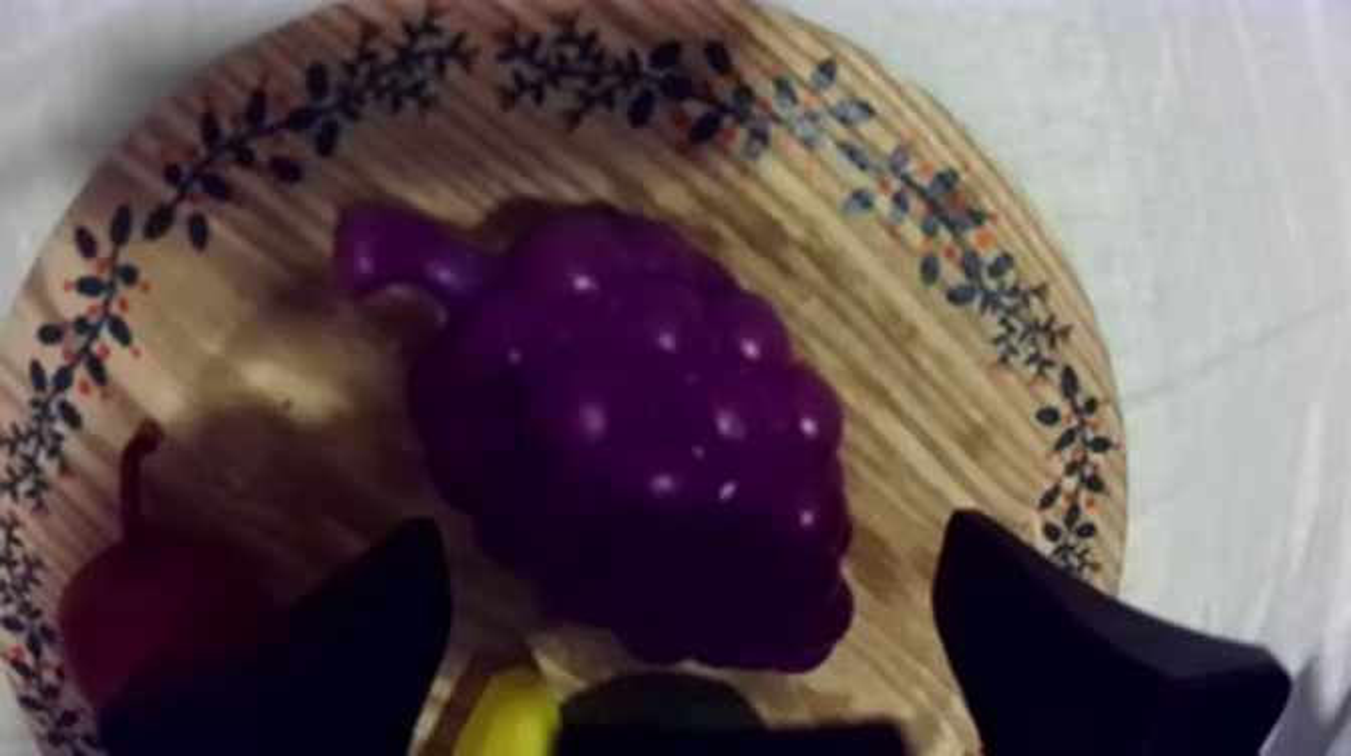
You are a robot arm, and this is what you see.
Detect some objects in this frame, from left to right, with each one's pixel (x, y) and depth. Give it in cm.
red toy cherry: [159, 604], 12.6 cm
wooden round plate: [187, 288], 14.5 cm
purple toy grapes: [628, 429], 12.3 cm

